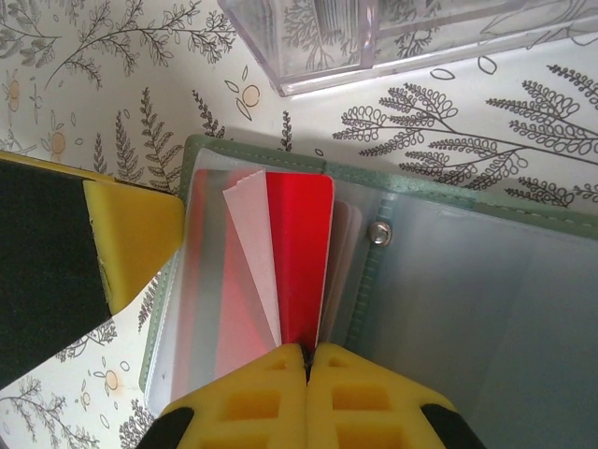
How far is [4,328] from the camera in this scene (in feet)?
0.264

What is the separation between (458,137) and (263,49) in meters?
0.070

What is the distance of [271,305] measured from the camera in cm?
9.5

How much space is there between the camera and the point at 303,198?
0.089 meters

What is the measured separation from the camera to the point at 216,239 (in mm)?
125

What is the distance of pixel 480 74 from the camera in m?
0.089

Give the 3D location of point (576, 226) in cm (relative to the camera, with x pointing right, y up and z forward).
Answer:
(6.1, -0.1, 8.0)

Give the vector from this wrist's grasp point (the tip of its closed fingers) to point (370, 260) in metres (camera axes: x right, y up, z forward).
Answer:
(0.018, 0.025, 0.011)

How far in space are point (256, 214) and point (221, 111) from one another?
55mm

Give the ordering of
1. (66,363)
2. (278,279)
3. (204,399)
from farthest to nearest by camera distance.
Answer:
(66,363) > (278,279) > (204,399)

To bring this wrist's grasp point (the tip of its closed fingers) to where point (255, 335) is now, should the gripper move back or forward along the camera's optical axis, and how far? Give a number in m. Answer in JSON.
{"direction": "forward", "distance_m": 0.022}

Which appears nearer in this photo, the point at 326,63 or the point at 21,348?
the point at 21,348

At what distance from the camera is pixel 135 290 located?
0.100 metres

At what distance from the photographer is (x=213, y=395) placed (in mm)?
67

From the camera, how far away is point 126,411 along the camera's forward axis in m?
0.165

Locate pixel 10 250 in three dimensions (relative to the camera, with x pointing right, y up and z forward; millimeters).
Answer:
(-64, -6, 79)

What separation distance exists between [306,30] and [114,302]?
0.097 metres

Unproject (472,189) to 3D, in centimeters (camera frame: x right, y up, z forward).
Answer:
(4.2, 0.9, 9.0)

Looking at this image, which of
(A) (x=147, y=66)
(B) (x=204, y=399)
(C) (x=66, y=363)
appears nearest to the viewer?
(B) (x=204, y=399)

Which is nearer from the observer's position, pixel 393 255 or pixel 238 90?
pixel 393 255

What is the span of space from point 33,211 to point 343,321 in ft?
0.275

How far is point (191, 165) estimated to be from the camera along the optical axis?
5.43 inches

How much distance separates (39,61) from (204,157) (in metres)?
0.136

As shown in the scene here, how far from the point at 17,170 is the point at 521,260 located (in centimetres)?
11.5

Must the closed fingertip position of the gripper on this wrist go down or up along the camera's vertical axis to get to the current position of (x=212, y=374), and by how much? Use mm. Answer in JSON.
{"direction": "down", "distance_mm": 19}

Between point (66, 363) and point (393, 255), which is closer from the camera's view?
point (393, 255)

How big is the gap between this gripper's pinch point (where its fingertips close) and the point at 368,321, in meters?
0.023
